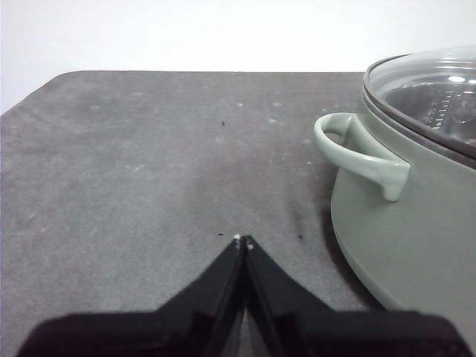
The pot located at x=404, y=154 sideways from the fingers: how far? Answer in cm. Something like 8.9 cm right.
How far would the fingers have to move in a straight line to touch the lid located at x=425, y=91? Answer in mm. That's about 248 mm.
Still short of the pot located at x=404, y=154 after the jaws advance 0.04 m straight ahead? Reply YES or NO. YES
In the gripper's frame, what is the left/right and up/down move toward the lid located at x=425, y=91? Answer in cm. It's 15.8 cm right and 4.0 cm up in the gripper's frame.
